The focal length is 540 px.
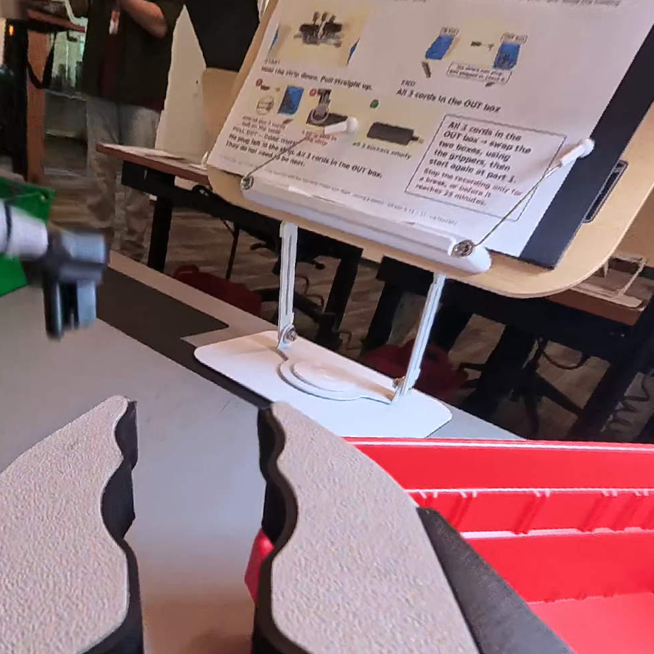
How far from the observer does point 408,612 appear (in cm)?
7.2

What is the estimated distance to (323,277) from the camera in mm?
4283

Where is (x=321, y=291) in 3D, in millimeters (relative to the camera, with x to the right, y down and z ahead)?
(-79, -204, 3940)

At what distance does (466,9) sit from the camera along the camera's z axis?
476 millimetres

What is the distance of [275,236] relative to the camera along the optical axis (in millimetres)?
1947

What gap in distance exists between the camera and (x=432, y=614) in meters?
0.072

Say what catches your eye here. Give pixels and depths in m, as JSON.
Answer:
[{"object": "red bin", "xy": [605, 529], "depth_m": 0.326}]

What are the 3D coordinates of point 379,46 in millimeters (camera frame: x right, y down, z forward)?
(30, -207, 495)

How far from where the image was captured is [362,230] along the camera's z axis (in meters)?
0.456

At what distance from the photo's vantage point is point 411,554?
0.083 metres

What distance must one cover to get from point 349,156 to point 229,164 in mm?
111

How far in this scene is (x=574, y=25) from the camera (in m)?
0.446

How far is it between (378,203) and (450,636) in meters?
0.411
